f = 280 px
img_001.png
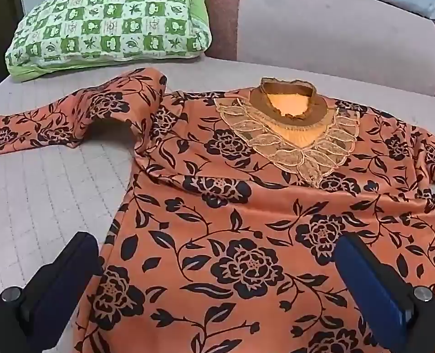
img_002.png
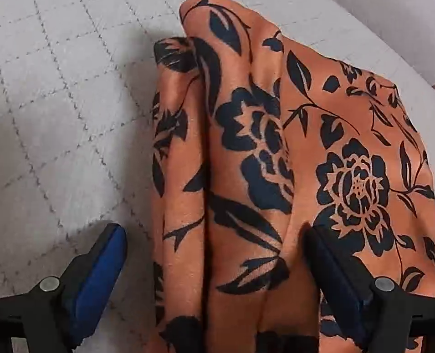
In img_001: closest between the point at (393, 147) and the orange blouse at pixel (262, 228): The orange blouse at pixel (262, 228)
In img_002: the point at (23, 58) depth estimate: 137 mm
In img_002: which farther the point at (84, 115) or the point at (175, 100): The point at (84, 115)
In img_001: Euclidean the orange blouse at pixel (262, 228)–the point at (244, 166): 103 mm
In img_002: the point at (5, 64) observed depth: 130 mm
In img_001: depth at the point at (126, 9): 511 mm
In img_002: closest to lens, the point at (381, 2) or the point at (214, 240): The point at (214, 240)
